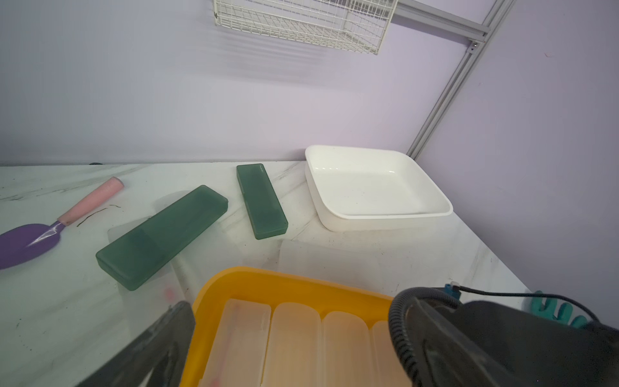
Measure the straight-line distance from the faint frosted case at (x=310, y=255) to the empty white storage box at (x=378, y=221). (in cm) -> ~16.3 centimeters.
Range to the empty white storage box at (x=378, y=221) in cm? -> ~46.3 centimeters.
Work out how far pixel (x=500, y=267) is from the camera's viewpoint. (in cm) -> ~53.3 centimeters.
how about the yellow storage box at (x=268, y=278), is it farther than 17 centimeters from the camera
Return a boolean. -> True
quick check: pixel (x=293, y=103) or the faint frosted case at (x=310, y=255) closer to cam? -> The faint frosted case at (x=310, y=255).
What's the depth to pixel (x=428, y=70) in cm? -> ~63.6 centimeters.
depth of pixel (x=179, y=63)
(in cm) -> ~43.8 centimeters.
